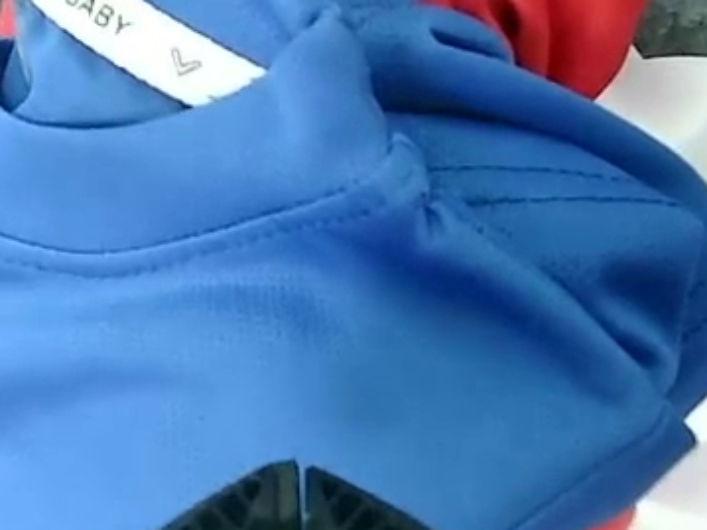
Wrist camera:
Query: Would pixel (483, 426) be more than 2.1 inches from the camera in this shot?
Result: Yep
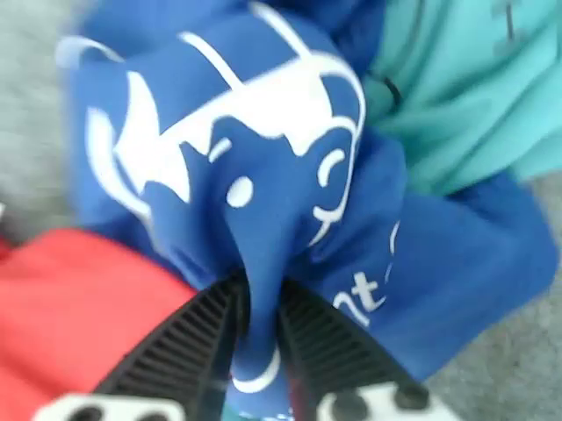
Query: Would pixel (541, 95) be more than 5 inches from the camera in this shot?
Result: Yep
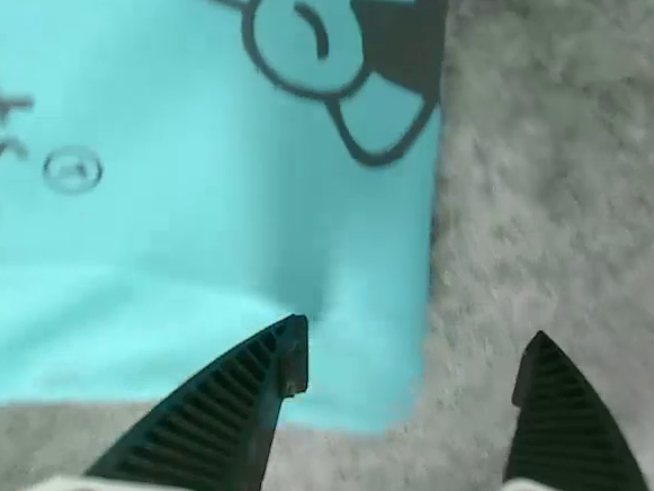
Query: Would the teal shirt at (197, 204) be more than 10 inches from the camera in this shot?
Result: Nope
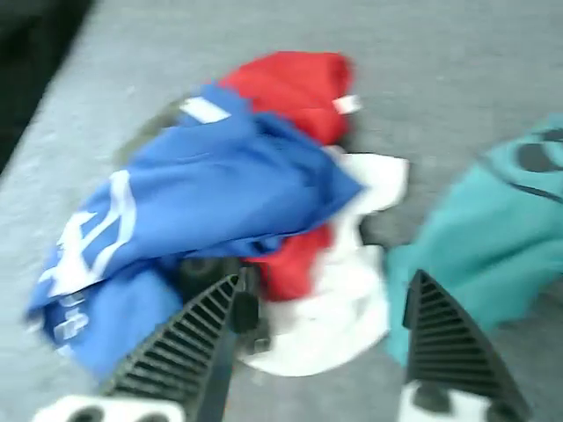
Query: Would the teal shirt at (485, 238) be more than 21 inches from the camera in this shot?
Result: Nope
